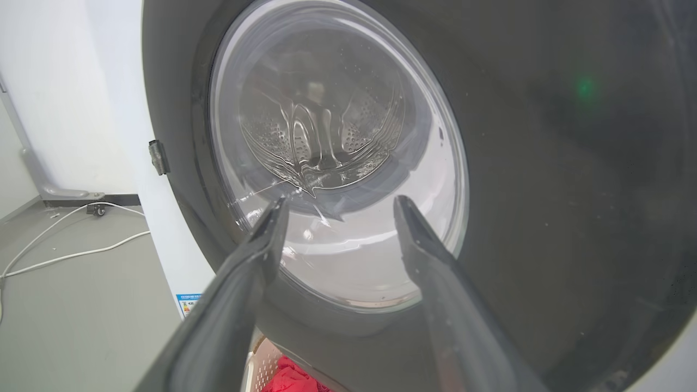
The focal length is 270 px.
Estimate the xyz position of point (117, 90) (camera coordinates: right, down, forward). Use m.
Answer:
(-0.301, -0.131, 0.343)

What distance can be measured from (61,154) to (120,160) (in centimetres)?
19.3

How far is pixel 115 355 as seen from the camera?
0.552 m

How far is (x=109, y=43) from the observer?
0.318m

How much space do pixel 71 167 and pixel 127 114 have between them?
0.899 metres

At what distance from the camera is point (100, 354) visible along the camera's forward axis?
21.69 inches

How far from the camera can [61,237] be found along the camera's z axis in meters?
0.862

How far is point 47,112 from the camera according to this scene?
82.9 cm

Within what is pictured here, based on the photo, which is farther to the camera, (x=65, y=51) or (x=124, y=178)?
(x=124, y=178)

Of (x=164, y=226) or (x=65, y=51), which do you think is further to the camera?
(x=65, y=51)

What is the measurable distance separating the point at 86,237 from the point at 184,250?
710 millimetres

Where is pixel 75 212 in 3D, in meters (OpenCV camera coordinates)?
(-1.024, 0.085, 0.982)

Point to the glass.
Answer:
(337, 136)

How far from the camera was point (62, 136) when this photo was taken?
2.865 ft

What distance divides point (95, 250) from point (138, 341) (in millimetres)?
438

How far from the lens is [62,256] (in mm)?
790

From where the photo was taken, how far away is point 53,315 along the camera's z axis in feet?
2.030
